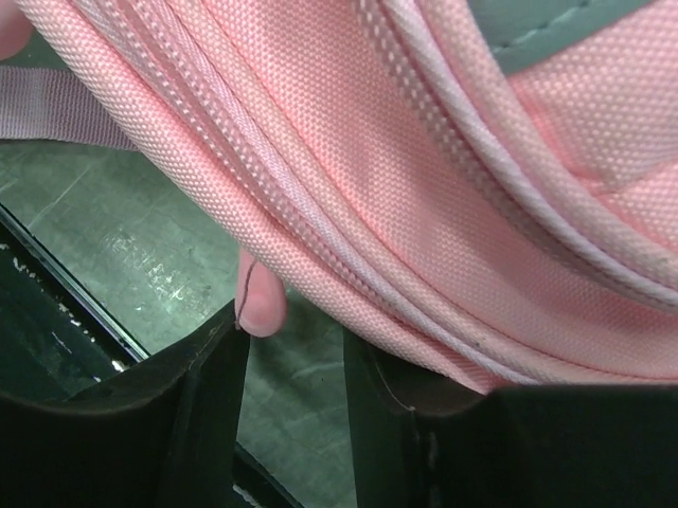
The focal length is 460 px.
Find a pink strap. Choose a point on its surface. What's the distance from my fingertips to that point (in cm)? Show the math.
Where the fingertips would meet: pixel (294, 309), depth ≈ 14.9 cm
Pink strap: pixel (2, 103), depth ≈ 15.8 cm
Forward = object depth - fingertip depth = 15.8 - 14.9 = 0.9 cm
Right of the fingertips ≈ -10.2 cm
Down from the fingertips ≈ -7.0 cm
Total distance = √(forward² + right² + down²) = √(0.9² + (-10.2)² + (-7.0)²) = 12.4 cm
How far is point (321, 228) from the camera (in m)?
0.084
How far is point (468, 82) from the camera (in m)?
0.068
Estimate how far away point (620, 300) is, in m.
0.086
